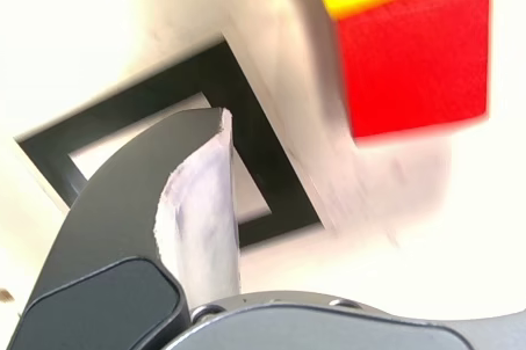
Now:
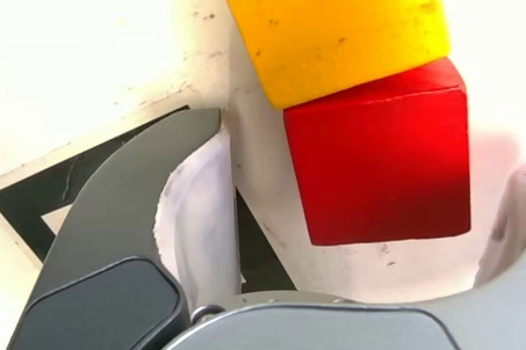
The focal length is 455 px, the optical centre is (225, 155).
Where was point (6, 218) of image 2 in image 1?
[34, 163]
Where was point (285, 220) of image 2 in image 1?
[308, 146]
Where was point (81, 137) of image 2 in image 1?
[118, 74]
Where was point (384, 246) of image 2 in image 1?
[396, 165]
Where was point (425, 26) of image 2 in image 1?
out of view
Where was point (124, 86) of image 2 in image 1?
[165, 21]
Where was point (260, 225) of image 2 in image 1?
[286, 152]
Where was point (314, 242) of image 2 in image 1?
[356, 142]
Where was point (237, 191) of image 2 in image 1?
[266, 121]
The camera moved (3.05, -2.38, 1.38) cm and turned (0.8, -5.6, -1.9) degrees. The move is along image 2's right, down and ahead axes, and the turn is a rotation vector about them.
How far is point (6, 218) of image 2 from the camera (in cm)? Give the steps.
Match in image 1: (34, 163)
Lens distortion: small
Without the rotation = (34, 163) rotated by (-0.8, 5.6, 1.9) degrees = (84, 164)
Disparity in x = 84 - 6 = 78 px
Pixels from centre = 84 - 225 = -141 px
Depth = (focal length * move right - pixels from centre * move ahead) / disparity = (455 * 3.05 - (-141) * 1.38) / 78 = (1387.75 - (-194.58)) / 78 = 1582.33 / 78 = 20.3 cm
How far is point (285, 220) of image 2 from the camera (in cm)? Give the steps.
Match in image 1: (308, 146)
Lens distortion: small
Without the rotation = (308, 146) rotated by (-0.8, 5.6, 1.9) degrees = (355, 156)
Disparity in x = 355 - 285 = 70 px
Pixels from centre = 355 - 225 = 130 px
Depth = (focal length * move right - pixels from centre * move ahead) / disparity = (455 * 3.05 - 130 * 1.38) / 70 = (1387.75 - 179.4) / 70 = 1208.35 / 70 = 17.3 cm
